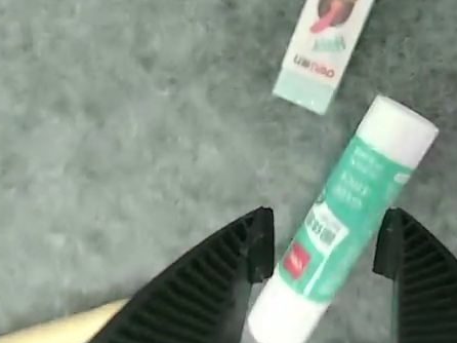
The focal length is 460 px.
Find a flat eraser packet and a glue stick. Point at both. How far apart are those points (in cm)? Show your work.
Flat eraser packet: at (343, 0), depth: about 12.4 cm
Glue stick: at (356, 199), depth: about 12.8 cm
Difference across the image: about 5.4 cm
Depth difference = 12.8 - 12.4 = 0.4 cm
Straight-line distance = sqrt(difference across the image^2 + depth difference^2) = sqrt(5.4^2 + 0.4^2) = 5.4 cm
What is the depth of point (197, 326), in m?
0.089
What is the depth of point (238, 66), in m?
0.142
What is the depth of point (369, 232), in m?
0.133
